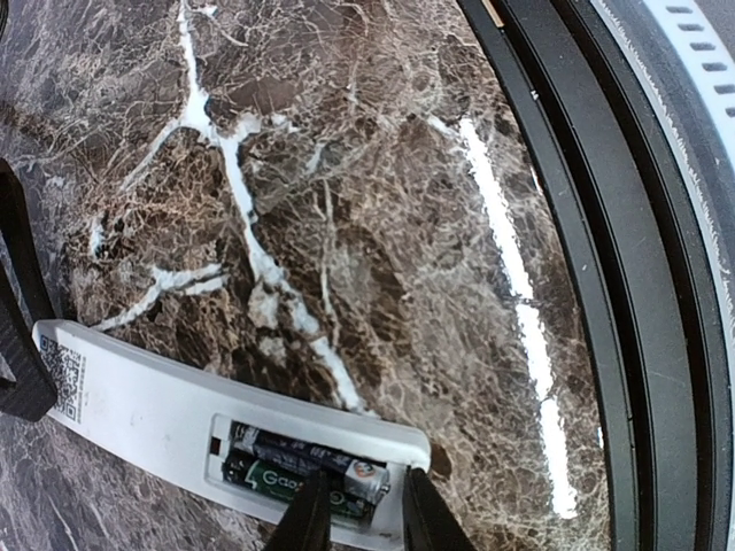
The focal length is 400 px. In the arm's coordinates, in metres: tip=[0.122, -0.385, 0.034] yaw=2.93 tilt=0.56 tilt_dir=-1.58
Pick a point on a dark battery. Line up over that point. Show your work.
Dark battery: at (363, 479)
Going straight down, the gripper lands at: (368, 482)
Gap right in the image: about -0.001 m
Gap up in the image: about 0.001 m
Image right, in the arm's axes = (cos(yaw), sin(yaw)) = (cos(2.93), sin(2.93)) = (-0.978, 0.210)
Image up, in the arm's axes = (-sin(yaw), cos(yaw)) = (-0.210, -0.978)
Move = gap right * image right + gap up * image up = -0.001 * (-0.978, 0.210) + 0.001 * (-0.210, -0.978) = (0.001, -0.001) m
Target = tip + move = (0.122, -0.385) + (0.001, -0.001) = (0.123, -0.386) m
Distance to move = sqrt(0.001^2 + (-0.001)^2) = 0.001 m
Lined up before moving (within 0.02 m)? 0.001 < 0.02, so yes
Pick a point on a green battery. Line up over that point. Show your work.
Green battery: at (246, 471)
Going straight down, the gripper lands at: (368, 482)
Gap right in the image: about -0.035 m
Gap up in the image: about 0.000 m
Image right, in the arm's axes = (cos(yaw), sin(yaw)) = (cos(2.93), sin(2.93)) = (-0.978, 0.210)
Image up, in the arm's axes = (-sin(yaw), cos(yaw)) = (-0.210, -0.978)
Move = gap right * image right + gap up * image up = -0.035 * (-0.978, 0.210) + 0.000 * (-0.210, -0.978) = (0.034, -0.007) m
Target = tip + move = (0.122, -0.385) + (0.034, -0.007) = (0.156, -0.392) m
Distance to move = sqrt(0.034^2 + (-0.007)^2) = 0.035 m
Lined up before moving (within 0.02 m)? 0.035 >= 0.02, so no
